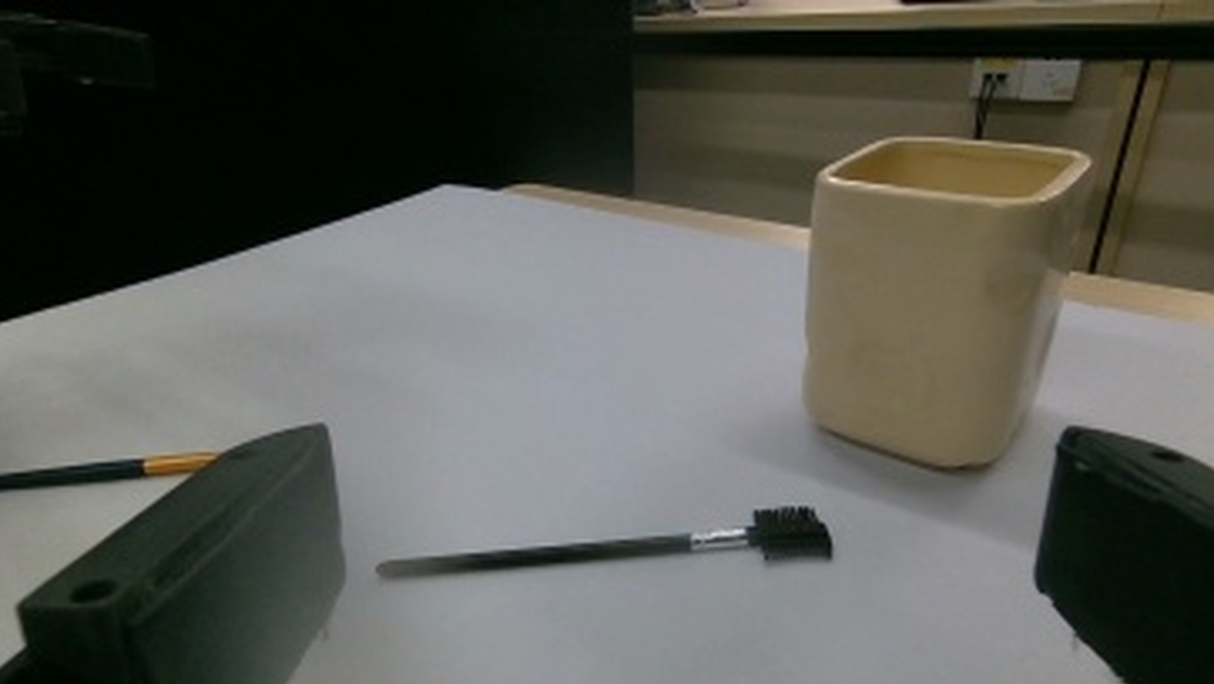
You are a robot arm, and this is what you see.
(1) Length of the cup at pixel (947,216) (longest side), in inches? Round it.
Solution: 5 in
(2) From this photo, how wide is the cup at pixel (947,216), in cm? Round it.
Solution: 9 cm
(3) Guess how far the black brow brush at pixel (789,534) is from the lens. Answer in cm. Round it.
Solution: 26 cm
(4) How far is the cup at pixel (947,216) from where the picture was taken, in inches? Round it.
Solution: 9 in
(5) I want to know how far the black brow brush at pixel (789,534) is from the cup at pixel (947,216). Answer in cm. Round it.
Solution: 12 cm
